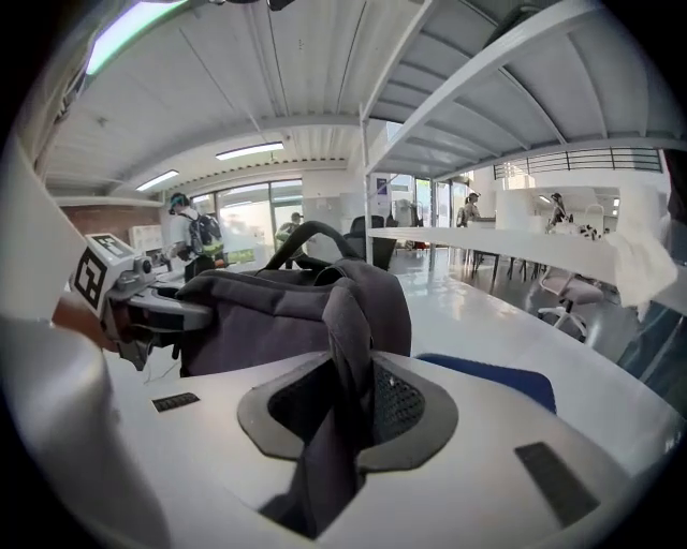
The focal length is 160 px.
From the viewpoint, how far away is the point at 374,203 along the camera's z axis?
14.017 ft

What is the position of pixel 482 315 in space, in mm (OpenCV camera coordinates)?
(637, 200, 639)

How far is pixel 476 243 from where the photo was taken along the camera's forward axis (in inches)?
12.54

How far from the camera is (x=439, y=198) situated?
195.00 inches

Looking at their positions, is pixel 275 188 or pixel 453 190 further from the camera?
pixel 453 190

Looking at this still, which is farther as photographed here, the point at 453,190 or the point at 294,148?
the point at 453,190

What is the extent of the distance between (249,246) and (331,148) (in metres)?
3.412

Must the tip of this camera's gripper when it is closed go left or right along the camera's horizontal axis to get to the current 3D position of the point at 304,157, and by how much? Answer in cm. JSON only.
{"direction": "left", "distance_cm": 114.2}

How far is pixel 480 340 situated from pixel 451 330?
0.123 m

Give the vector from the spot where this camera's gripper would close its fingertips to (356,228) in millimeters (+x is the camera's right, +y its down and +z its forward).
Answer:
(60, -435, 1211)

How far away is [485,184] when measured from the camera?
4549 millimetres

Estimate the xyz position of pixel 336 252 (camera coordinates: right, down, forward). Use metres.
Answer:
(-0.357, -0.563, 4.073)

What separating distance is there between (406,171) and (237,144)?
10.967 feet

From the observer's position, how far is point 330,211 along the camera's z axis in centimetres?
379.6

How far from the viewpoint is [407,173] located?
1.032m

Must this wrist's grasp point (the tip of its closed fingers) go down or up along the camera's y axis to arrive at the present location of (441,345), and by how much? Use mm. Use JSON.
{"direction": "down", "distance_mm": 208}

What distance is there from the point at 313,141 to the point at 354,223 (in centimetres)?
278.9

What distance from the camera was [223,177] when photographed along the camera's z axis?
327.4 centimetres

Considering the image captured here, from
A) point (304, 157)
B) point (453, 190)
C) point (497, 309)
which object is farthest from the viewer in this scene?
point (453, 190)

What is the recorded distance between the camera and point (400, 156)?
72.8 centimetres

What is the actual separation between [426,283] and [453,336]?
59.6 cm

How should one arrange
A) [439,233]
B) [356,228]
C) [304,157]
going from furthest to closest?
[304,157], [356,228], [439,233]

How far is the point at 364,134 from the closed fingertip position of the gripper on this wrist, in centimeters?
134.4

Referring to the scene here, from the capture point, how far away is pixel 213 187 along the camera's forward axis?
3.386 metres

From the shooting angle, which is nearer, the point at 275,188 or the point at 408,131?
the point at 408,131

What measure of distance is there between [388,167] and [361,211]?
3.223m

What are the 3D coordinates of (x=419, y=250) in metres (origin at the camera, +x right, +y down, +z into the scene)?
(2.208, -0.779, 4.930)
